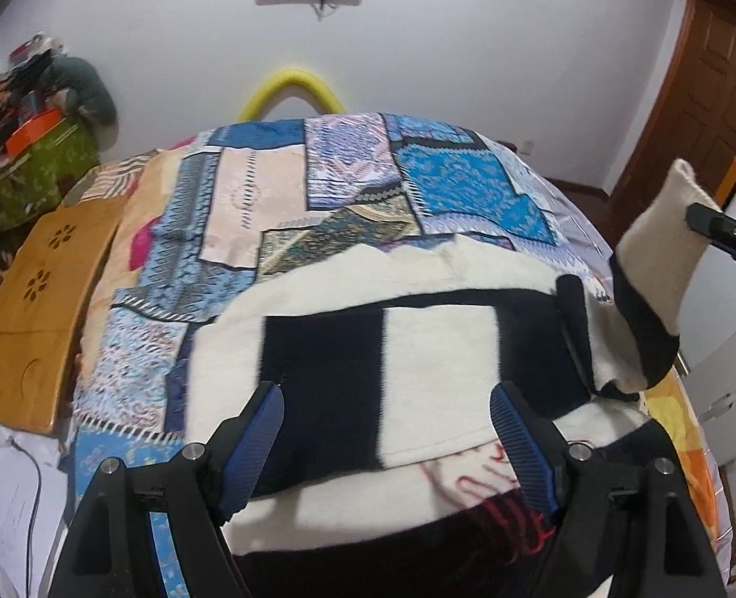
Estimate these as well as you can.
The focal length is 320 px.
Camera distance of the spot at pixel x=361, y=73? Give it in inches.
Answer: 44.9 in.
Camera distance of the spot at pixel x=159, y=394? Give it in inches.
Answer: 10.4 in.
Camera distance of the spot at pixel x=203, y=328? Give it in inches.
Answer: 10.7 in.
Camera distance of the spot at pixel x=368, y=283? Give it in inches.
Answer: 11.9 in.
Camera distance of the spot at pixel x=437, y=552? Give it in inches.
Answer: 5.2 in.
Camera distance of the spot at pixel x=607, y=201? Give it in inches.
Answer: 71.3 in.
